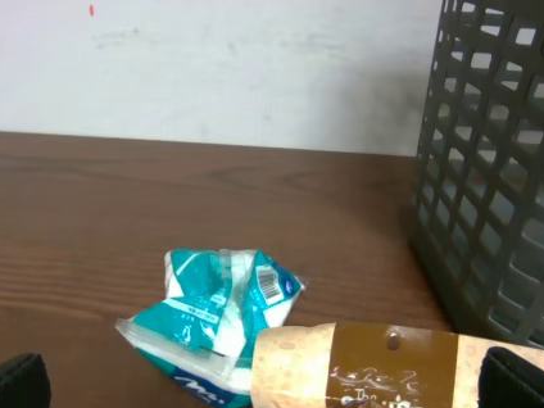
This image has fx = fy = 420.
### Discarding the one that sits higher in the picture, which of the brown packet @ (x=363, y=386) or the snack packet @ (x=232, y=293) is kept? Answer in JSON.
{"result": "the brown packet"}

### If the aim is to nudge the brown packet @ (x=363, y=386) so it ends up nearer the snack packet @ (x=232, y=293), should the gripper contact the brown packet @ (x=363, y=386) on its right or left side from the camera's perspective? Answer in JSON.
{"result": "right"}

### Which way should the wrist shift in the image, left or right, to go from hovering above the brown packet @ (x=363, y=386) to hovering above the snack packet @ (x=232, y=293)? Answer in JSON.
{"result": "left"}

